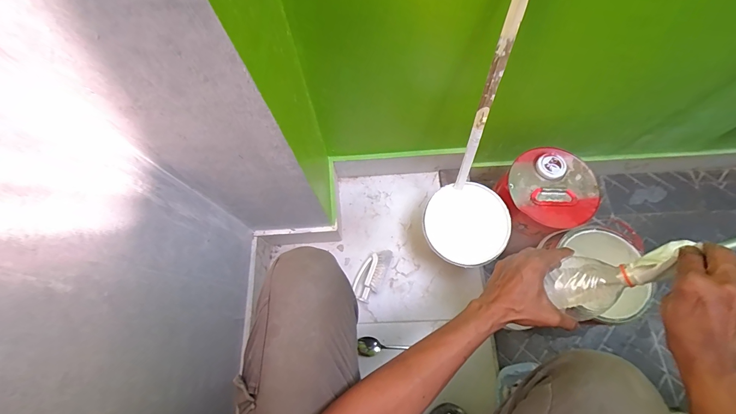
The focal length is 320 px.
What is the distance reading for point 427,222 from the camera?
0.629 metres

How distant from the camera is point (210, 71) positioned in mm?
252

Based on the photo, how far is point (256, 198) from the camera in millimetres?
511

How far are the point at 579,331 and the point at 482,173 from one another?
0.433 m

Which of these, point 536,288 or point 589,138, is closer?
point 536,288

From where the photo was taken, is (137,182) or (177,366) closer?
(137,182)

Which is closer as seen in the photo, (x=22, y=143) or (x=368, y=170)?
(x=22, y=143)

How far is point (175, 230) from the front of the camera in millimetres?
414

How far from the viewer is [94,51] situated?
22.9 cm

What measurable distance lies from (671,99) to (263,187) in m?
0.755

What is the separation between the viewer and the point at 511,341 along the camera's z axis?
745 mm

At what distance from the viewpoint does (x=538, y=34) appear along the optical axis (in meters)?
0.427

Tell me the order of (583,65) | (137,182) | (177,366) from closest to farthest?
1. (137,182)
2. (177,366)
3. (583,65)

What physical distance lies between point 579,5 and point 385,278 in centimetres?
57.3

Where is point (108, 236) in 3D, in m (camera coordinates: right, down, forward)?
(-0.250, 0.029, 0.309)

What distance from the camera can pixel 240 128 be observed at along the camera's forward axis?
1.070 feet

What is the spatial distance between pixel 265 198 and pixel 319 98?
0.647 feet

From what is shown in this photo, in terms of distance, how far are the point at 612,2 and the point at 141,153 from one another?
23.14 inches

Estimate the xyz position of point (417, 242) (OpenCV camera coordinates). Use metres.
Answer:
(0.117, 0.084, 0.756)

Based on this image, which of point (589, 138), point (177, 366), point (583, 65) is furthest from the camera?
point (589, 138)

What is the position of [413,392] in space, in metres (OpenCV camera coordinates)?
(0.055, 0.222, 0.383)

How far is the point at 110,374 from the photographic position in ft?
1.001

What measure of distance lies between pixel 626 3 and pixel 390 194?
1.740ft
